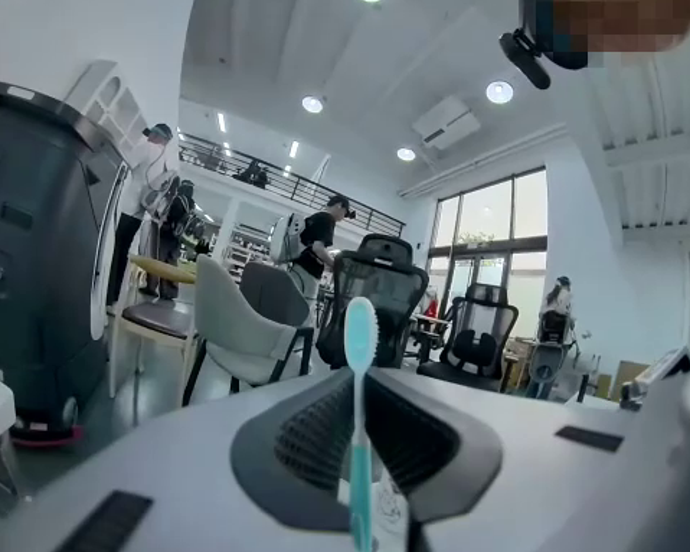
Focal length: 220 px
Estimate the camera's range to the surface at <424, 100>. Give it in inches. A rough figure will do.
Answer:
149 inches
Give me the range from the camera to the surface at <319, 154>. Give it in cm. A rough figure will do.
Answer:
560 centimetres
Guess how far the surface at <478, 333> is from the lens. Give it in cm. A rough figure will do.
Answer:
145 centimetres
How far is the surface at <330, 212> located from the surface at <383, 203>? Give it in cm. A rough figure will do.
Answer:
501 centimetres
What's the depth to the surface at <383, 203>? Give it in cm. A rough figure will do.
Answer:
627 centimetres
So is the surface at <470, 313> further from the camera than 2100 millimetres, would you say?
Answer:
nope
